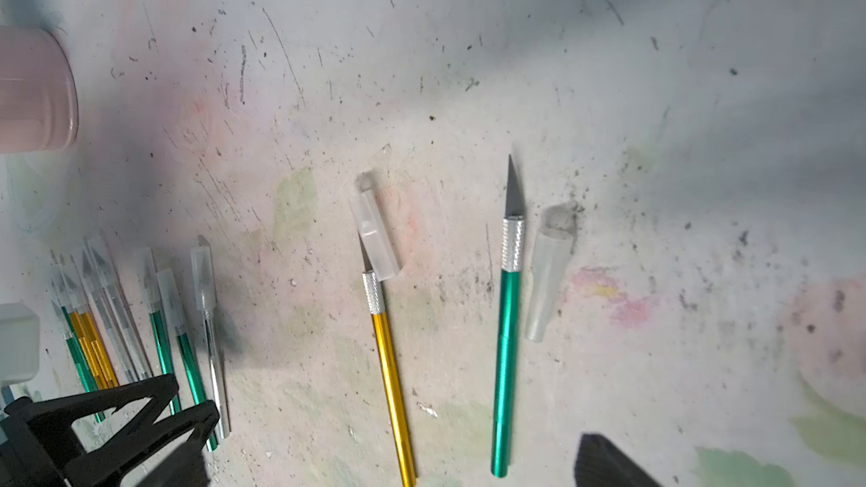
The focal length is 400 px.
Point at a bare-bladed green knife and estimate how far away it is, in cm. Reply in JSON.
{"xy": [516, 212], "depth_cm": 15.9}
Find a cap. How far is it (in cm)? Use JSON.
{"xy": [366, 212], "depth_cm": 19.8}
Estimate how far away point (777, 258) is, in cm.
12.2
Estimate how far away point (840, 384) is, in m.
0.120
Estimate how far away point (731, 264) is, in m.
0.128
